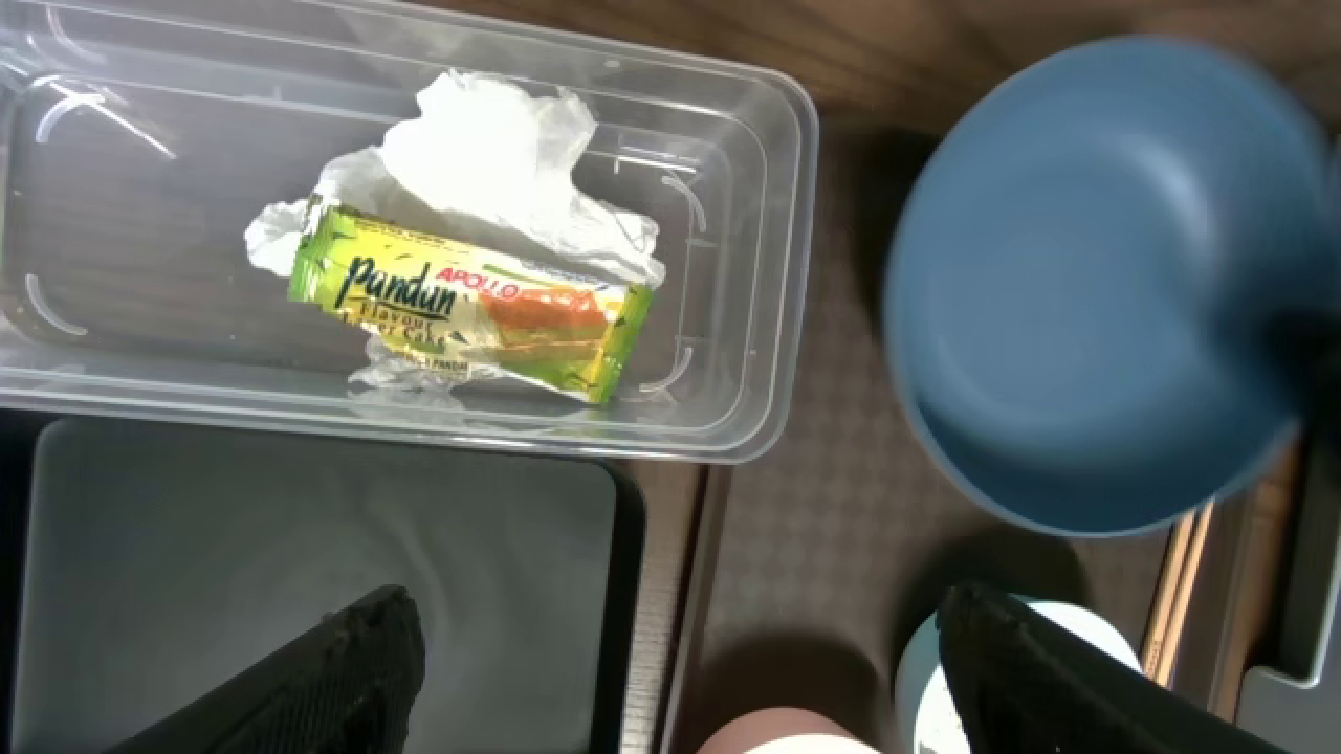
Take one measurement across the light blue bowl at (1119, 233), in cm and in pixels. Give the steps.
Real size: about 17.7 cm
Edge pixels: (905, 207), (1264, 342)
Apparent size = sqrt((1264 - 905)^2 + (342 - 207)^2) = 384 px
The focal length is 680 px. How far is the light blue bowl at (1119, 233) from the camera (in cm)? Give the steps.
Depth = focal length * real size / apparent size = 680 * 17.7 / 384 = 31.3 cm
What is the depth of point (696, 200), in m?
0.322
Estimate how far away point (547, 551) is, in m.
0.323
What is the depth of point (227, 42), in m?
0.274
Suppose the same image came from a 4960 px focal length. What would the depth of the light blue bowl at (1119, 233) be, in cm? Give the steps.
Depth = focal length * real size / apparent size = 4960 * 17.7 / 384 = 228.6 cm
